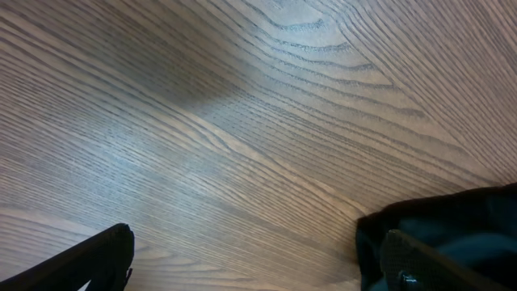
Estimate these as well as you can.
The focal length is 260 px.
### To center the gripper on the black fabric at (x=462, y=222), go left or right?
Right.

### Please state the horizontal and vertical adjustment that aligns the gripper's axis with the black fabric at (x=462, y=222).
Right: 24.2 cm, then down: 14.7 cm.

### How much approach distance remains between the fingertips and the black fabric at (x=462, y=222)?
16.9 cm.

